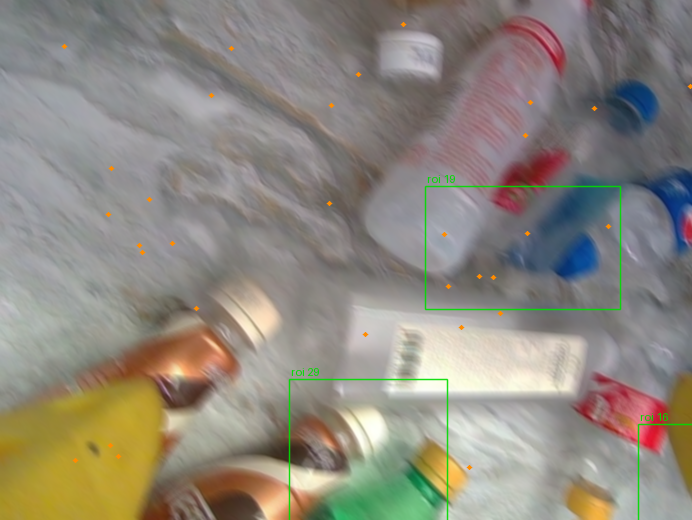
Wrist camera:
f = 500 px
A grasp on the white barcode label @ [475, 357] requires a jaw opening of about 3.2 centimeters.
